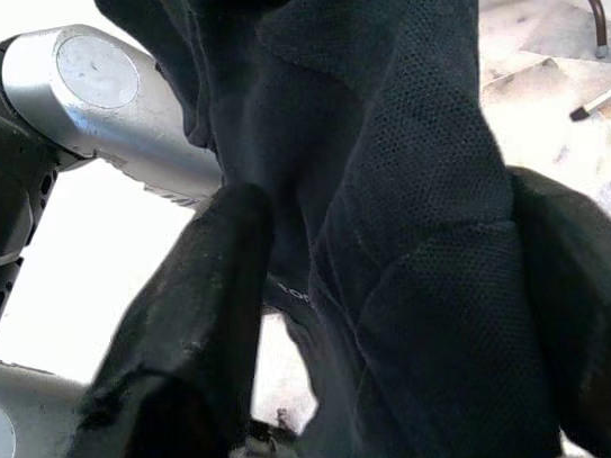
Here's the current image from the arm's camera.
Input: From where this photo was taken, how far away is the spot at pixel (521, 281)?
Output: 68 mm
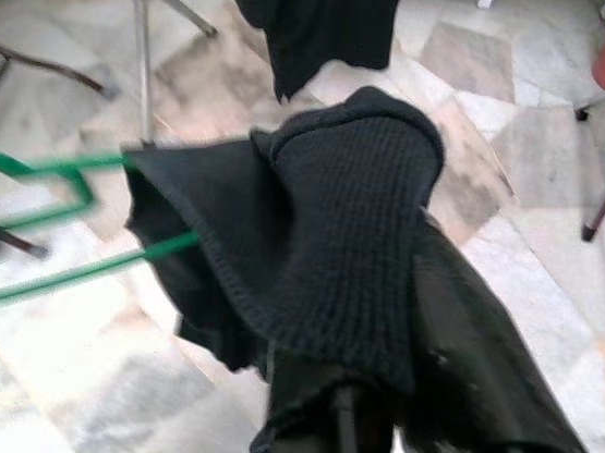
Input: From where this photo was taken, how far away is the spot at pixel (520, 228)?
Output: 966 mm
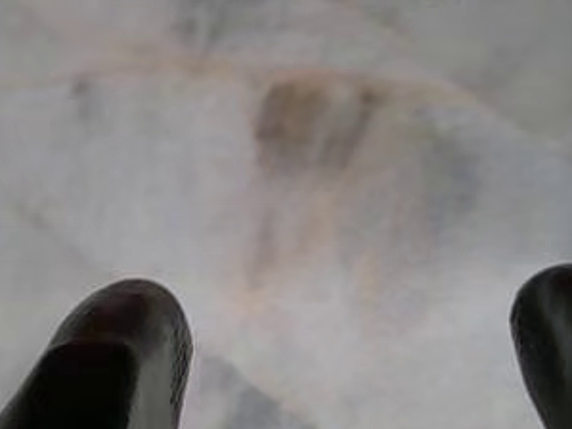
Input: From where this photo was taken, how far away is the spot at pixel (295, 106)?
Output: 694 mm
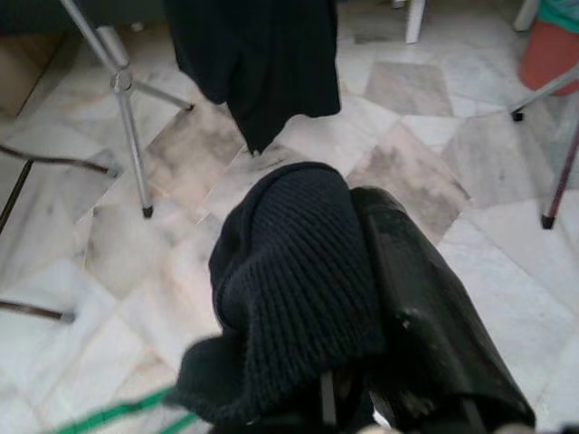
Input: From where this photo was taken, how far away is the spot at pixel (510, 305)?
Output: 799 mm
